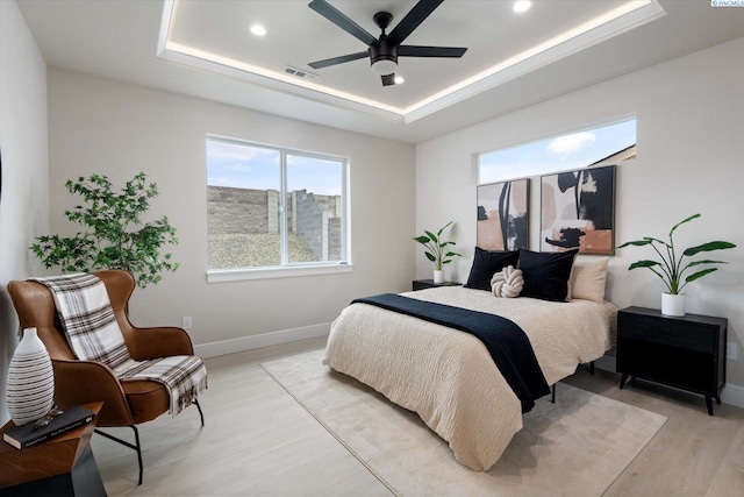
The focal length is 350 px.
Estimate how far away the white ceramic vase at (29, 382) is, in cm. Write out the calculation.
Opposite edges: (30, 327), (30, 422)
Physical size ≈ 36.6 cm
Apparent size = 422 - 327 = 95 px
Distance = focal length · physical size / apparent size = 350 · 36.6 / 95 = 134.8 cm
